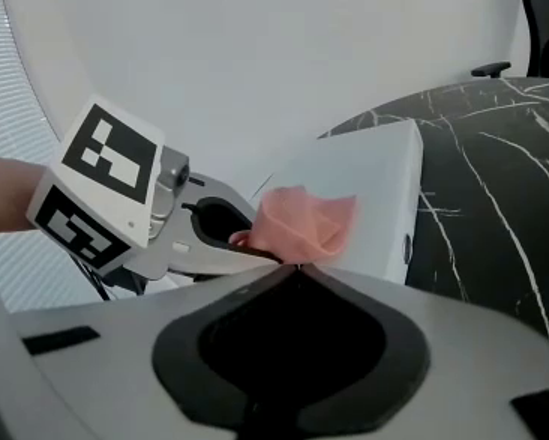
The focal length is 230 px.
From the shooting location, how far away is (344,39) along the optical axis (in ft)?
2.10

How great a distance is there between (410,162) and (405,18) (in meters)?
0.83

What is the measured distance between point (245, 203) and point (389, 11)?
0.94 metres

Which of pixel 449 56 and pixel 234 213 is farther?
pixel 449 56

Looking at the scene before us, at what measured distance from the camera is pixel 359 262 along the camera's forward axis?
191mm

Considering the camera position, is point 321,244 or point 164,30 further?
point 164,30

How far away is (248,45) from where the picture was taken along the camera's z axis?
26.90 inches

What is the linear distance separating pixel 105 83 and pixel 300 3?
91.0 cm

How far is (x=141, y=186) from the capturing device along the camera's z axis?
129 mm

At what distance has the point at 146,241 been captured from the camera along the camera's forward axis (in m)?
0.12

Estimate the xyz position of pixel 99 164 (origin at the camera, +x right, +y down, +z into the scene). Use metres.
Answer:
(-0.096, -0.024, 0.108)

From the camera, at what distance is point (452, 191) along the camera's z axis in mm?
244

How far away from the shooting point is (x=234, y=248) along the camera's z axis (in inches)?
7.74

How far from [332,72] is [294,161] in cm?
56.6

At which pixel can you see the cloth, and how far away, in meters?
(305,221), 0.182 meters

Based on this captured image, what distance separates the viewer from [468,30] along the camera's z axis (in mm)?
537

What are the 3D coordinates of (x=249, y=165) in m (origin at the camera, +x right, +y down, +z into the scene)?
(-0.113, -0.236, 0.993)
